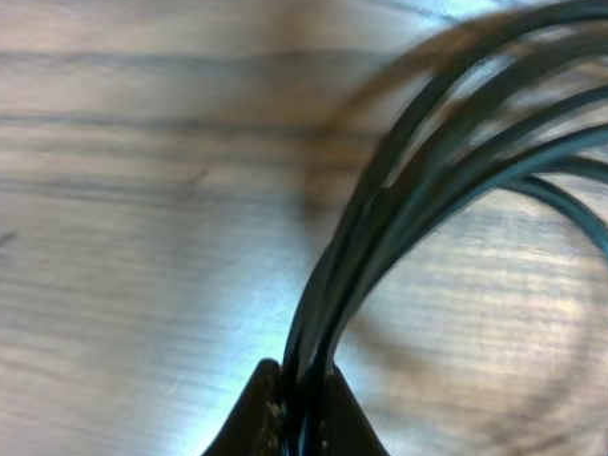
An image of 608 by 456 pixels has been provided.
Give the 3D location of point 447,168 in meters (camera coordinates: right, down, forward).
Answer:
(0.036, -0.015, 0.108)

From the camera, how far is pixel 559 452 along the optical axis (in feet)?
0.485

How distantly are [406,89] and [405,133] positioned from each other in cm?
1.1

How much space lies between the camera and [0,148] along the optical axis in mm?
116

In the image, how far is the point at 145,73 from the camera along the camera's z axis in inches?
4.22

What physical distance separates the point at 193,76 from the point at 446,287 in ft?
0.295

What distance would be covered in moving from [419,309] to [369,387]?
0.033 m

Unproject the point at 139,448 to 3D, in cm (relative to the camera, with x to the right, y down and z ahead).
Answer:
(-6.0, 8.0, 15.6)

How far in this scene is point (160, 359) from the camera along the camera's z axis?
0.140m

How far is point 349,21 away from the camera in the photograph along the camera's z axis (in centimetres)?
10.1

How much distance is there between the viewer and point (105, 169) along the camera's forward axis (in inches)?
4.60

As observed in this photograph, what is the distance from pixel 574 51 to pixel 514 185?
3.3cm

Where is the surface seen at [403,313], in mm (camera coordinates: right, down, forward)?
(30, 26, 129)

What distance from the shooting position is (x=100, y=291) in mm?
132

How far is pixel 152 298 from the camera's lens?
13.2cm

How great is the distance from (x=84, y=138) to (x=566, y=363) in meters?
0.156

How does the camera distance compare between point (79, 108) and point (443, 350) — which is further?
point (443, 350)

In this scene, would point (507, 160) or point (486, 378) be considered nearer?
point (507, 160)

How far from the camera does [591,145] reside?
0.105 m

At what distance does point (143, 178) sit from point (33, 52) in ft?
0.129

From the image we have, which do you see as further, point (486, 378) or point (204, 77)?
point (486, 378)
